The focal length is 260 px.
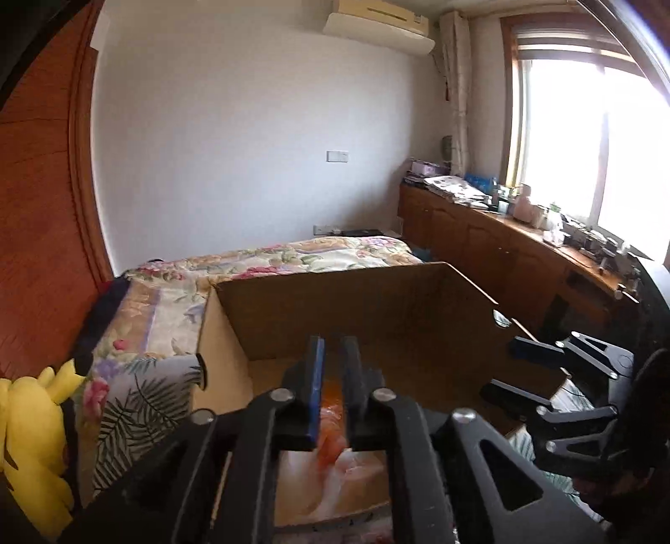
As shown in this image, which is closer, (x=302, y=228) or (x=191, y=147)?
(x=191, y=147)

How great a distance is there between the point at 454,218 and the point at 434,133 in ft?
3.186

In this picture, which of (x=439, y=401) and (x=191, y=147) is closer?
(x=439, y=401)

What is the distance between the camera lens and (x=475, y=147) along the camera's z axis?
1.608 metres

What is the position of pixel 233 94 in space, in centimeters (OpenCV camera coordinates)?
(-67.9, -125.4, 132.7)

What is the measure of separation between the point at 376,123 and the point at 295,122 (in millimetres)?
639

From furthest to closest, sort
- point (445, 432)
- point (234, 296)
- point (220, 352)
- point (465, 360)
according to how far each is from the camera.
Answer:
point (465, 360) → point (234, 296) → point (220, 352) → point (445, 432)

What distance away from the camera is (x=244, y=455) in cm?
5.0

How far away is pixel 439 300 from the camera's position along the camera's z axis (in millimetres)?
349

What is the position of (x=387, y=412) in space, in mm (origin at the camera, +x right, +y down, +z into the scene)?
(17, 42, 71)

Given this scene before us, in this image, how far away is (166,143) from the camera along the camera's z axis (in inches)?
52.29

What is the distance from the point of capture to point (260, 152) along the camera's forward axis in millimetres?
1614

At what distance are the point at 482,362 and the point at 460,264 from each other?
148.5 centimetres

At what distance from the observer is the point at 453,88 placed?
4.664ft

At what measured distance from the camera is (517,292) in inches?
45.31

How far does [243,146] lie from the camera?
1.552 meters

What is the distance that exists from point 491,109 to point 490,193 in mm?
692
